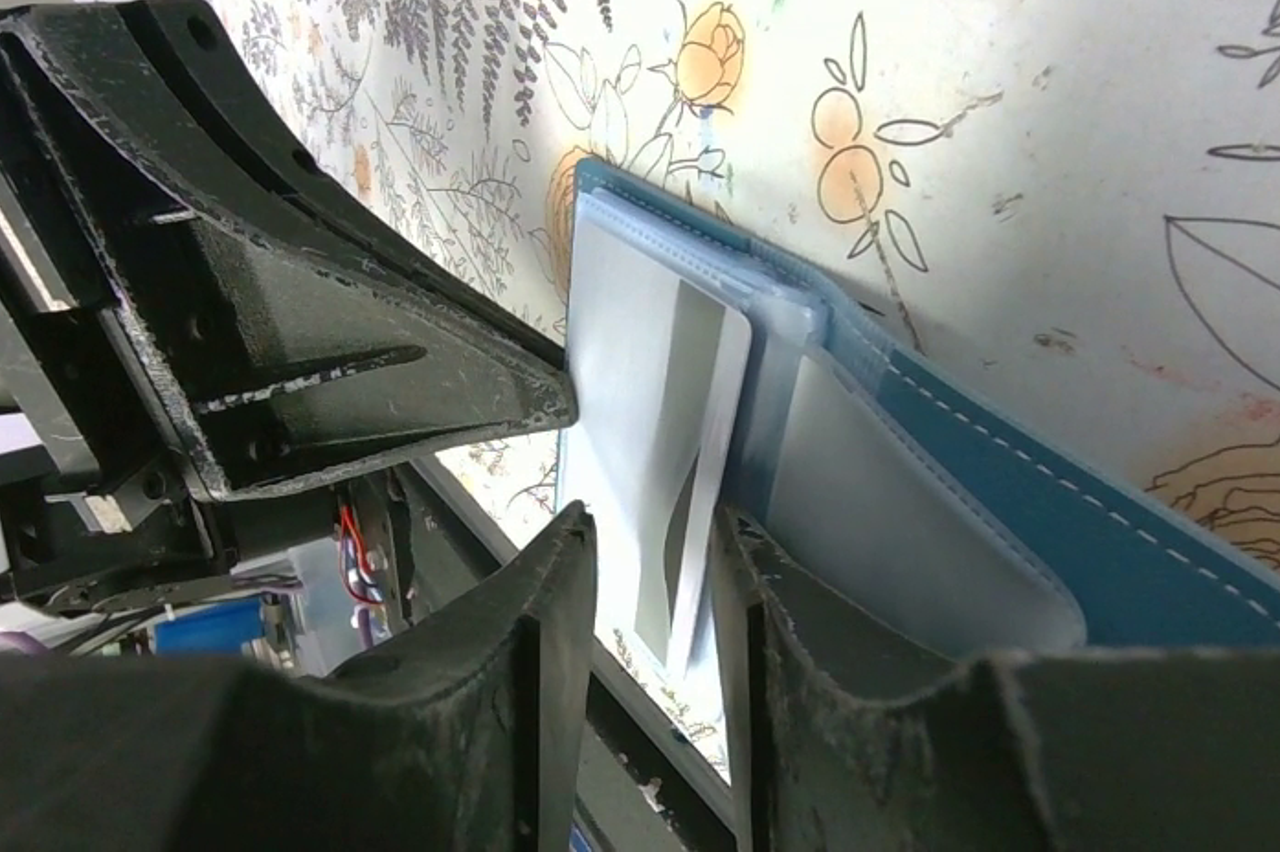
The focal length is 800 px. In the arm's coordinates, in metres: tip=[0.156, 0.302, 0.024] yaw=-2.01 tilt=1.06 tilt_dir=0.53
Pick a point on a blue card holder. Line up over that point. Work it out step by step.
Blue card holder: pixel (992, 548)
Spot straight below the gripper: (684, 508)
Offset right in the image ~ 0.062 m
Offset up in the image ~ 0.019 m, ignoring height (the point only appears below the landing spot because of the viewpoint)
Image right, in the arm's axes = (cos(yaw), sin(yaw)) = (cos(-2.01), sin(-2.01)) = (-0.425, -0.905)
Image up, in the arm's axes = (-sin(yaw), cos(yaw)) = (0.905, -0.425)
Move = offset right * image right + offset up * image up = 0.062 * (-0.425, -0.905) + 0.019 * (0.905, -0.425) = (-0.009, -0.064) m
New position = tip + move = (0.156, 0.302) + (-0.009, -0.064) = (0.147, 0.238) m
Distance to move = sqrt((-0.009)**2 + (-0.064)**2) = 0.065 m
Lined up to begin with (within 0.02 m)? 0.065 >= 0.02, so no
